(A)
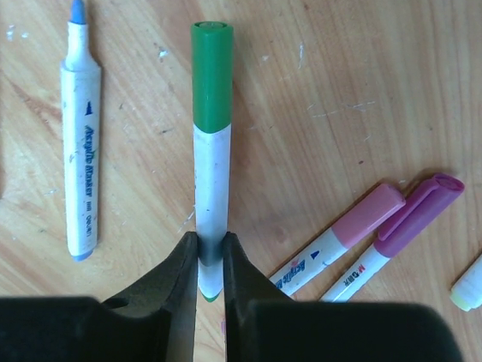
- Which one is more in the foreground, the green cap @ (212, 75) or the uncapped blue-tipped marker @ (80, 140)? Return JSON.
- {"estimate": "green cap"}
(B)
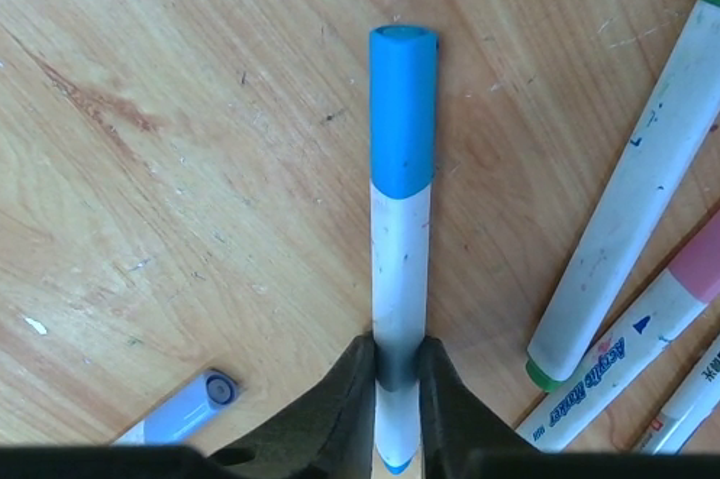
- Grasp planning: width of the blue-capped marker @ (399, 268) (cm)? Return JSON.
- {"estimate_cm": 1.3}
